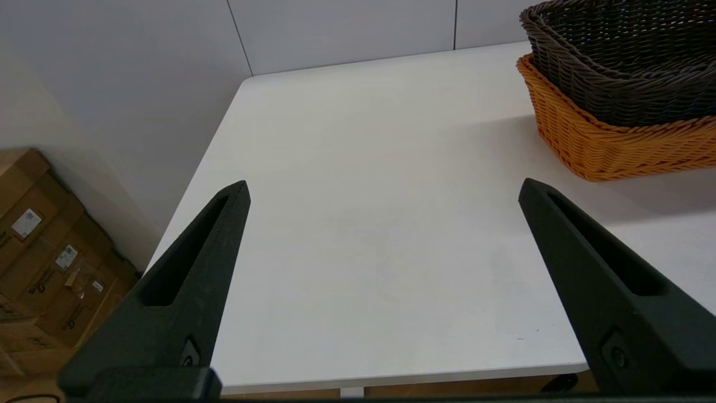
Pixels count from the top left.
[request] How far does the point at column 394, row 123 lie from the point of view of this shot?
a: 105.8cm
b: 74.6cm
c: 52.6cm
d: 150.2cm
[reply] c
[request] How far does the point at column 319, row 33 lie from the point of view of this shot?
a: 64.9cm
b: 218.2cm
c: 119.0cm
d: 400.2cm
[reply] a
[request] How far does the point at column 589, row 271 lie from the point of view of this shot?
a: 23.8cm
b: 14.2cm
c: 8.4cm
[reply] c
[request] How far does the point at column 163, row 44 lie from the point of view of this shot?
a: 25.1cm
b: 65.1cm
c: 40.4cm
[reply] b
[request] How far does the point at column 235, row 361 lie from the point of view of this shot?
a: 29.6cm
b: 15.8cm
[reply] a
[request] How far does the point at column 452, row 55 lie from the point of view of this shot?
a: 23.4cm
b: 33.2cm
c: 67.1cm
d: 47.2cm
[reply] c
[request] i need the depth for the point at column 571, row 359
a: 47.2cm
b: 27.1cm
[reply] b
